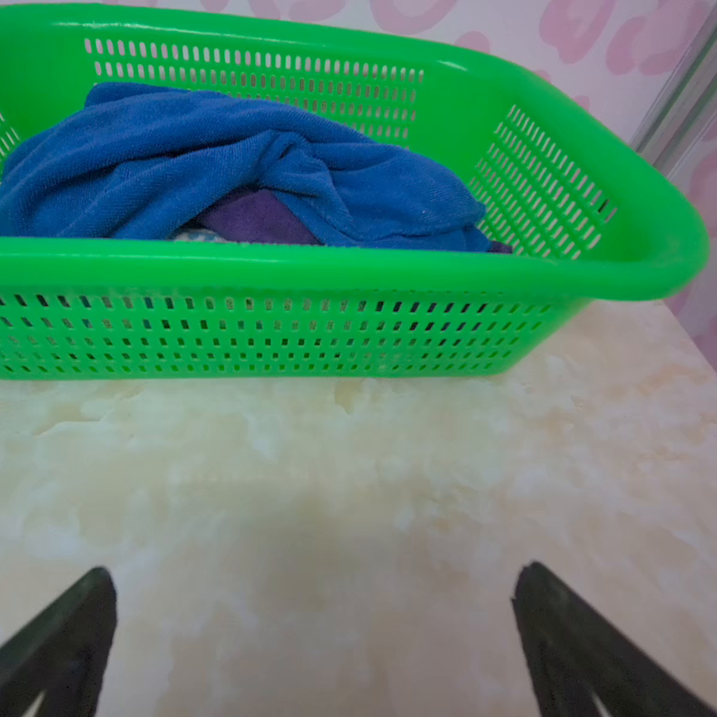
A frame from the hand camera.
down or up in the image to bring the gripper closer to the blue towel at (x=138, y=162)? -> up
Name the horizontal side of the gripper, as seen in the picture, where the blue towel at (x=138, y=162) is. -> left
With a forward move of 0.06 meters, do the fingertips end up short of where they'd be level with the blue towel at (x=138, y=162)? -> Yes
